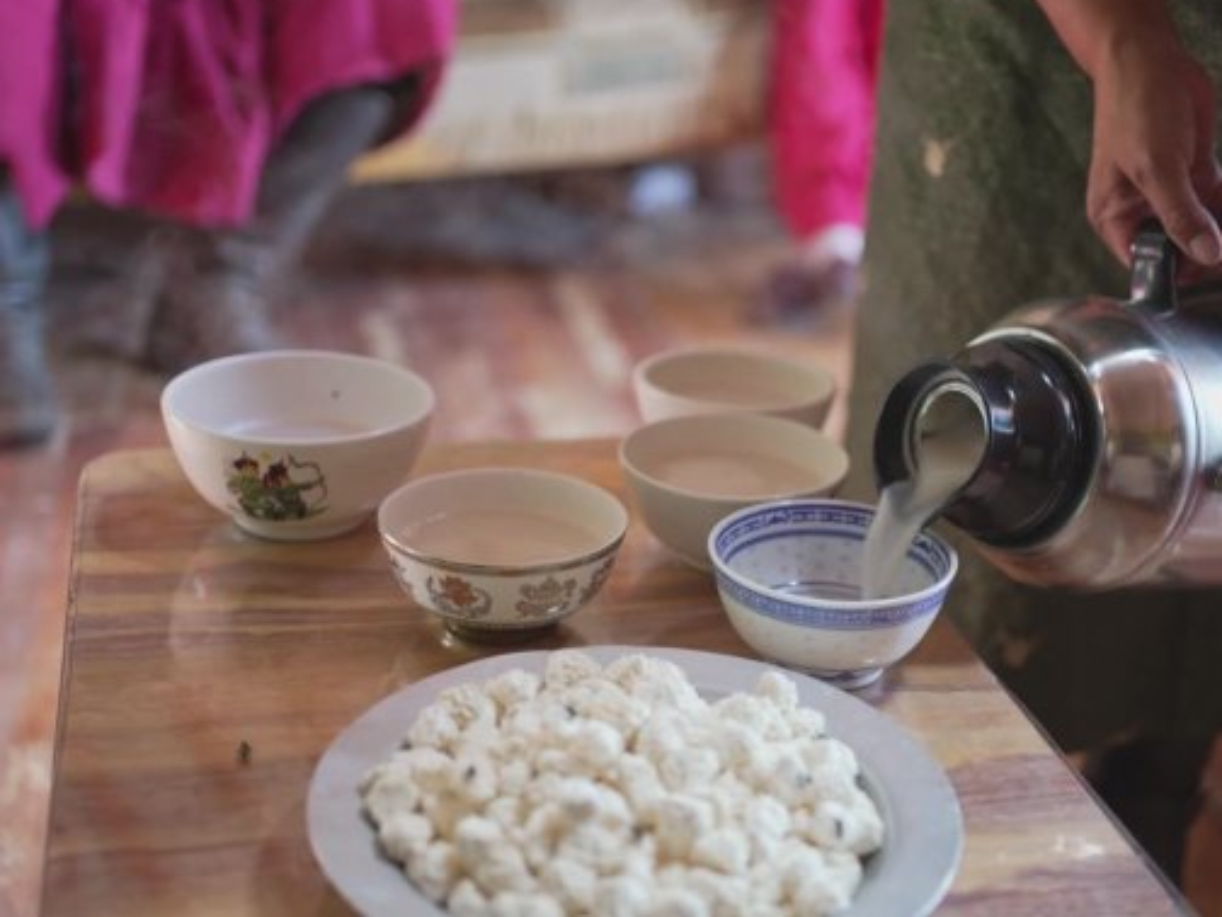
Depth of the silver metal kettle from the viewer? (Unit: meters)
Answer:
around 1.34 meters
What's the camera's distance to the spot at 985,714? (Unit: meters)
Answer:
around 1.32 meters
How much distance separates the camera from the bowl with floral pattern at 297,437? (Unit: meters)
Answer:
around 1.50 meters
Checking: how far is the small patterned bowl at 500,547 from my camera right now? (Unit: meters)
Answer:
around 1.40 meters
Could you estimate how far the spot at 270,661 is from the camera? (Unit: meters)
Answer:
around 1.33 meters
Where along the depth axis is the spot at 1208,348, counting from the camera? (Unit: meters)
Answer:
around 1.37 meters
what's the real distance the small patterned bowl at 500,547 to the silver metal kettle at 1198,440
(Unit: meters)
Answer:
around 0.36 meters
